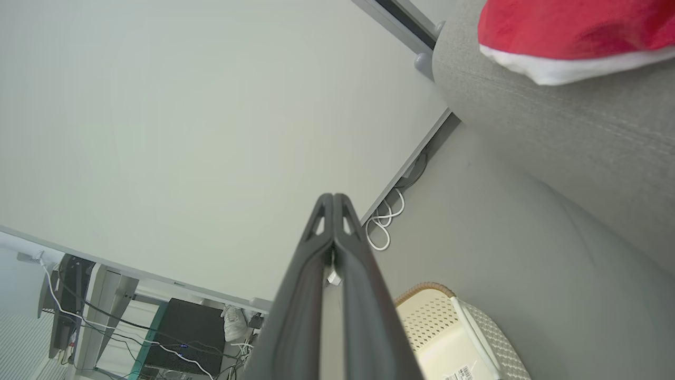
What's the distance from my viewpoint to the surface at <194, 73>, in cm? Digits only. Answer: 56.0
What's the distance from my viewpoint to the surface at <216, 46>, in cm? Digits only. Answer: 54.4
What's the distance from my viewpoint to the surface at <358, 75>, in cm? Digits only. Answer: 62.2
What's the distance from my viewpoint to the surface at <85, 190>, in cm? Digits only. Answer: 64.2
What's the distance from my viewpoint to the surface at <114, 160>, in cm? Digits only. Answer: 62.0
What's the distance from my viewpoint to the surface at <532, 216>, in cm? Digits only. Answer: 48.3
